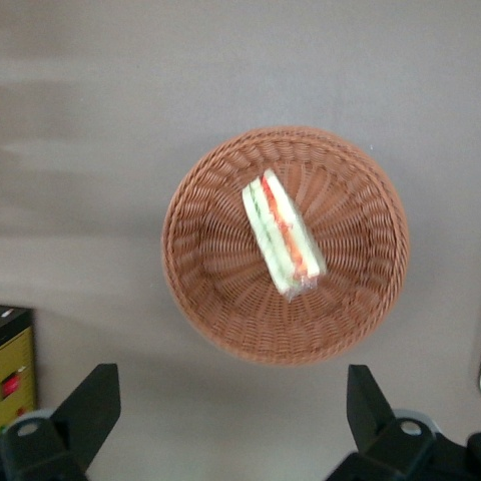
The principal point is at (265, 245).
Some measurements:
what's the x/y/z offset of the sandwich from the fingertips in centimetres? camera axes: x right, y down, z forward Answer: (3.1, -6.4, 25.1)
